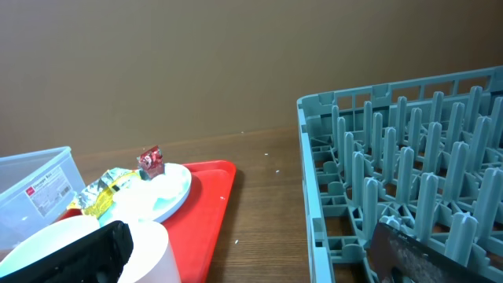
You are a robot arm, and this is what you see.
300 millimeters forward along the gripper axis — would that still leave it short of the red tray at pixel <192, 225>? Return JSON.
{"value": false}
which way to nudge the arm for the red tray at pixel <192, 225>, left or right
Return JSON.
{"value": "left"}
